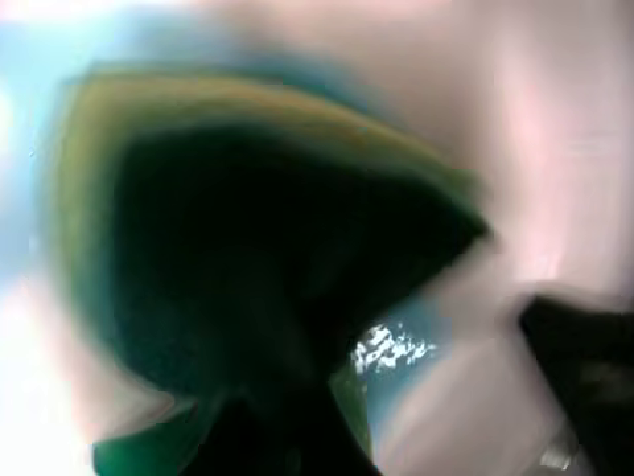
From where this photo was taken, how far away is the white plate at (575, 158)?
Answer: 13.2 centimeters
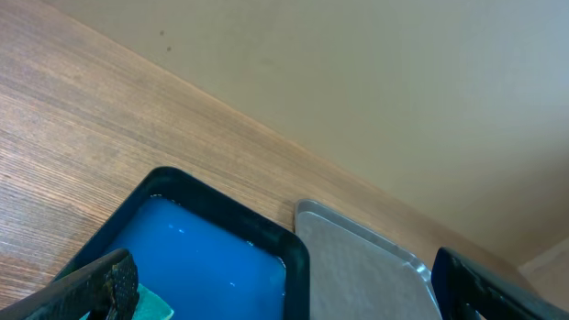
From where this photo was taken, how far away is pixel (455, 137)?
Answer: 66.1 centimeters
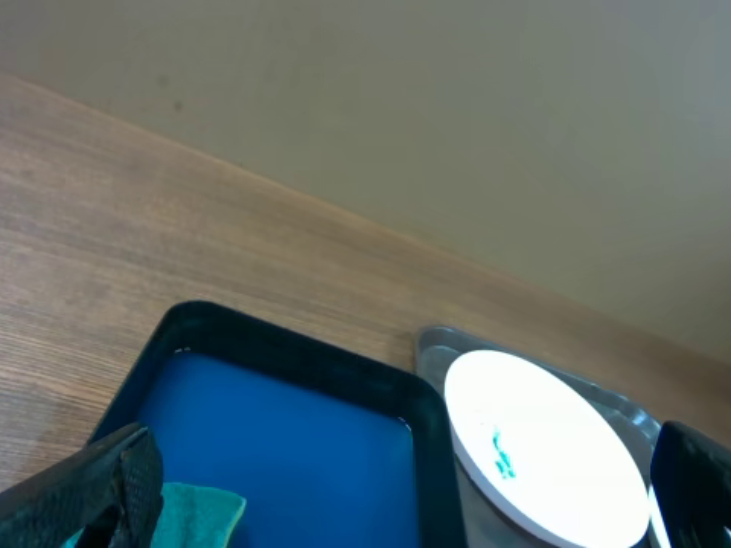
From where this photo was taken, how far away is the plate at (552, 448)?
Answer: 40.2 centimeters
